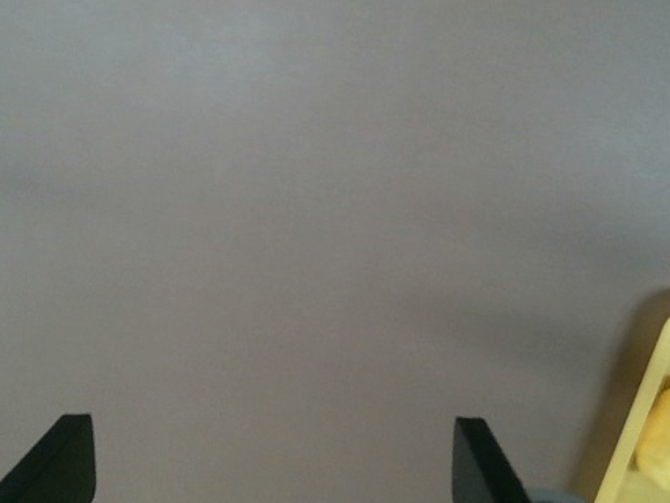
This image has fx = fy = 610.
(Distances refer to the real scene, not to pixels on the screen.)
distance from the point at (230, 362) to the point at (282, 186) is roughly 6.8 inches
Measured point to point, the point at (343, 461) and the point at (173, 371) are 7.1 inches apart.
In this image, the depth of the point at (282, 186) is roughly 21.0 inches.
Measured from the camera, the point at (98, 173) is 21.6 inches away.
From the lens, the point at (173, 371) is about 22.9 inches away.
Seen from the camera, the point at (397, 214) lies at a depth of 20.8 inches.
